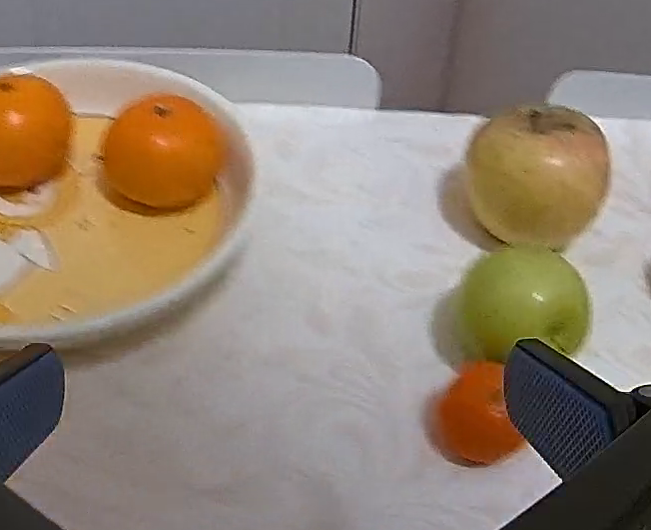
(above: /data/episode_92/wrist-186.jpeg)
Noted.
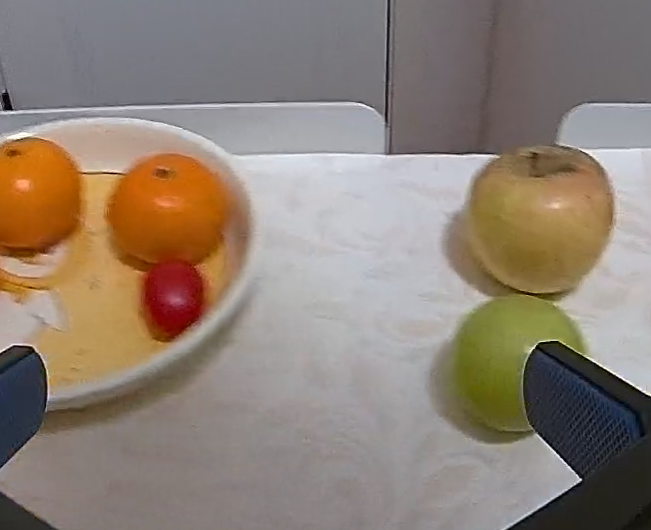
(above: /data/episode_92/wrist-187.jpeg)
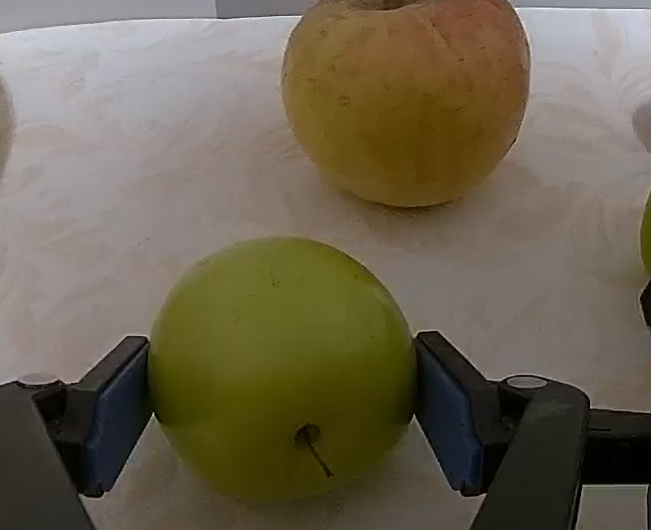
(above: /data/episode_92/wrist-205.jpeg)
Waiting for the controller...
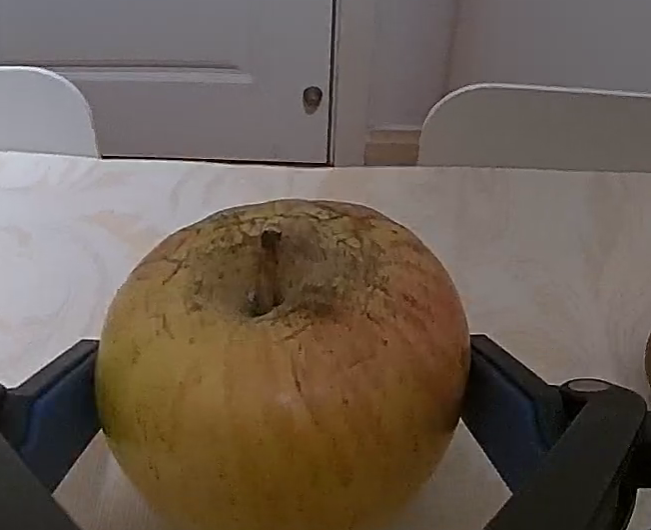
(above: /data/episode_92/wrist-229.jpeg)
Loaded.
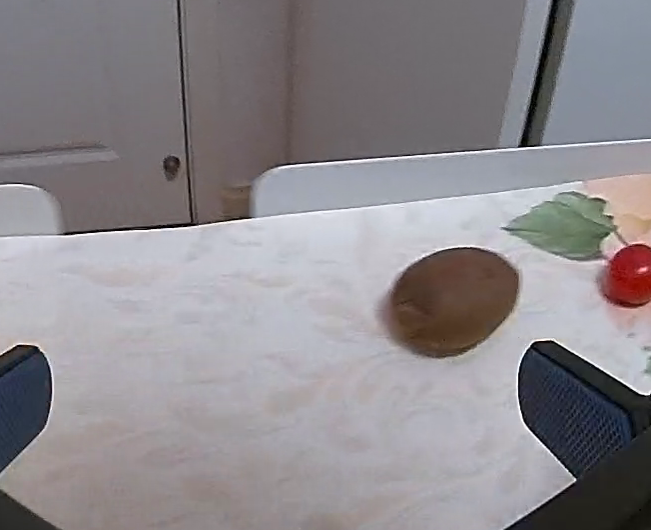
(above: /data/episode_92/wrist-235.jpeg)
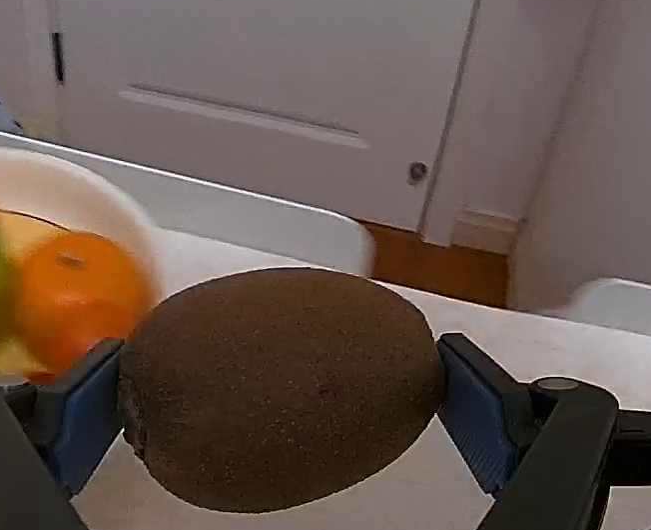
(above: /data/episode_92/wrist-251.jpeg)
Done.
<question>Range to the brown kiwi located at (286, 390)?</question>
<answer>124 millimeters</answer>
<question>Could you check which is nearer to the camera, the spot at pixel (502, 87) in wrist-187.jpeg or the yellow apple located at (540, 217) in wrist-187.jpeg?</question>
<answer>the yellow apple located at (540, 217) in wrist-187.jpeg</answer>
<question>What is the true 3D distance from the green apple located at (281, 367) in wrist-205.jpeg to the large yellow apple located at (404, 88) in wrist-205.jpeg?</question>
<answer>91 millimeters</answer>
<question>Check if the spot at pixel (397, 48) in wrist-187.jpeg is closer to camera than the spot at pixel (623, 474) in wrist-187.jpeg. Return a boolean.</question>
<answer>false</answer>
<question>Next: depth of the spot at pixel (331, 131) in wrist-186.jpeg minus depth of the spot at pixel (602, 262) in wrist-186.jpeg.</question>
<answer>59 millimeters</answer>
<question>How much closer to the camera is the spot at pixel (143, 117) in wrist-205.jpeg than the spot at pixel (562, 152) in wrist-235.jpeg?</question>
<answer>162 millimeters</answer>
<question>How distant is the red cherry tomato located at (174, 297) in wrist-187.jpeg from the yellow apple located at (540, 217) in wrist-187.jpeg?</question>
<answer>165 millimeters</answer>
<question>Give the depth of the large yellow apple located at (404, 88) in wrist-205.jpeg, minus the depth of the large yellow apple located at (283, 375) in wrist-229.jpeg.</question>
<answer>73 millimeters</answer>
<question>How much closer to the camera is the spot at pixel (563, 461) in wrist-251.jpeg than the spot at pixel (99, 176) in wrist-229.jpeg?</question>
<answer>148 millimeters</answer>
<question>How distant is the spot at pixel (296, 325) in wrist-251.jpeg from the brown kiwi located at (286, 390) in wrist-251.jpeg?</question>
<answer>12 millimeters</answer>
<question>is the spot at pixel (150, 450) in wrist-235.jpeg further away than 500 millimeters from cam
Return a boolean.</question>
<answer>false</answer>
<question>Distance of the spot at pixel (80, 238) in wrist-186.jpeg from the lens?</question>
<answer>335 millimeters</answer>
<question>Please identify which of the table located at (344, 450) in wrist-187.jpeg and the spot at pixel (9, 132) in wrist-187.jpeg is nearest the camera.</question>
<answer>the table located at (344, 450) in wrist-187.jpeg</answer>
